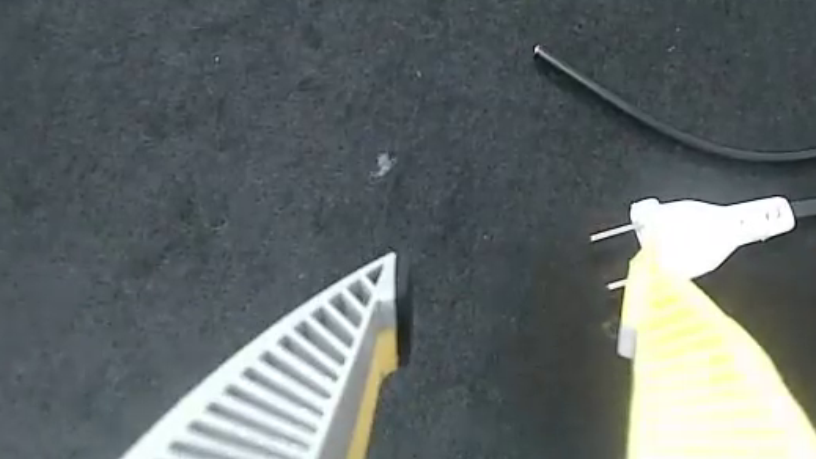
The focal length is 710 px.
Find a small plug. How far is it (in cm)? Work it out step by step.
Position in the image: (708, 228)
Opposite edges: (706, 202), (707, 271)
Size in the image = √((707 - 706)² + (271 - 202)²) = 69 px
Actual size ≈ 1.7 cm
Depth = focal length × actual size / size in the image = 710 × 1.7 / 69 = 17.5 cm
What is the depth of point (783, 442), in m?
0.084
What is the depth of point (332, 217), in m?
0.187
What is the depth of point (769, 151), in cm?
19.1
